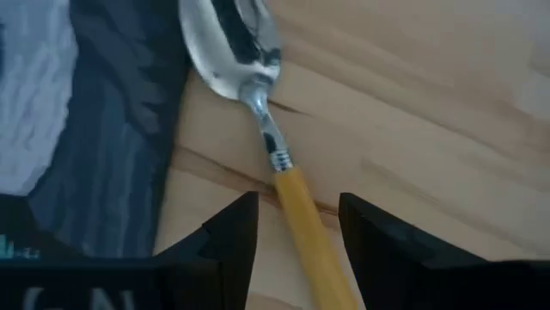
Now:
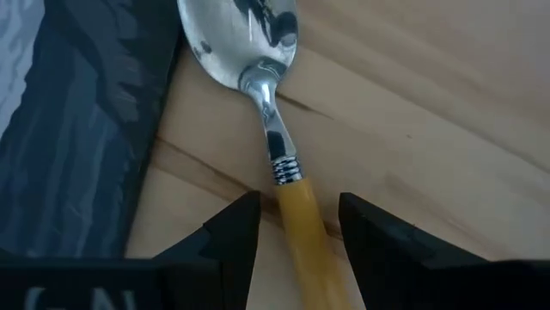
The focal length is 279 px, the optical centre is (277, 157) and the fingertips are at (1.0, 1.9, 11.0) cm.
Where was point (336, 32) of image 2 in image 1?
[312, 47]
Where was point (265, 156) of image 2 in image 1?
[263, 151]
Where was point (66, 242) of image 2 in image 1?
[110, 234]
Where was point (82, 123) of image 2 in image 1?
[115, 138]
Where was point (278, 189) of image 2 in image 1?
[275, 176]
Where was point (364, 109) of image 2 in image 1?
[340, 108]
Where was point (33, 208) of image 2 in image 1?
[82, 209]
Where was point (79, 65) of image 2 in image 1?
[107, 90]
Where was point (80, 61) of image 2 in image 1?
[108, 87]
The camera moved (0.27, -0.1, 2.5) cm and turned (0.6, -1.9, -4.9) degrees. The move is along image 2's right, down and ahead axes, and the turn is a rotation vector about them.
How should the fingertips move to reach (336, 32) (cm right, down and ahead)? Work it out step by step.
Match in image 1: (312, 47)
Lens distortion: small
Corrected for the turn = (312, 47) rotated by (-0.6, 1.9, 4.9) degrees = (330, 54)
Parallax in y = 54 − 32 = 22 px
Pixels from centre = 54 − 157 = -103 px
Depth = (focal length × move down − pixels from centre × move ahead) / parallax = (279 × (-0.1) − (-103) × 2.5) / 22 = (-27.9 − (-257.5)) / 22 = 229.6 / 22 = 10.4 cm
Right of the camera = (x − centre x) × depth / focal length = (336 − 277) × 10.4 / 279 = 2.2 cm
Down from the camera = (y − centre y) × depth / focal length = (32 − 157) × 10.4 / 279 = -4.7 cm
Offset = (right, down, depth) − fingertips = (2.2, -4.7, 10.4) − (1.0, 1.9, 11.0) = (1.2, -6.6, -0.6) cm
Between the fingers? no
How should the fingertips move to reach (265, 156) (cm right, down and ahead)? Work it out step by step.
Match in image 1: (263, 151)
Lens distortion: small
Corrected for the turn = (263, 151) rotated by (-0.6, 1.9, 4.9) degrees = (273, 153)
Parallax in x = 273 − 265 = 8 px, too small to triangulate
Estimated depth ≈ 10.5 cm
Right of the camera = (x − centre x) × depth / focal length = (265 − 277) × 10.5 / 279 = -0.5 cm
Down from the camera = (y − centre y) × depth / focal length = (156 − 157) × 10.5 / 279 = 0.0 cm
Offset = (right, down, depth) − fingertips = (-0.5, 0.0, 10.5) − (1.0, 1.9, 11.0) = (-1.5, -1.9, -0.5) cm
Between the fingers? no
